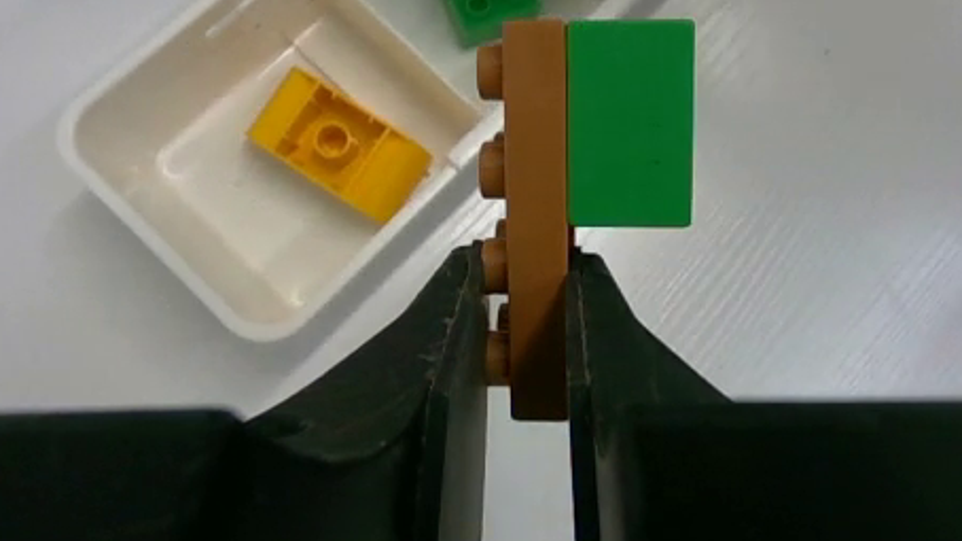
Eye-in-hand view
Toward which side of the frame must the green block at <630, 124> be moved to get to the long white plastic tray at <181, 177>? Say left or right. Left
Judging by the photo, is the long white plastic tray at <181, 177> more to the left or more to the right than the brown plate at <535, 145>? Left
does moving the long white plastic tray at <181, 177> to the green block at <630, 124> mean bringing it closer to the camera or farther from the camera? Closer
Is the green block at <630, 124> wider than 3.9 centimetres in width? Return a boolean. False
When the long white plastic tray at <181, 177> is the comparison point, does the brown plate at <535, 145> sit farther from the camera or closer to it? Closer
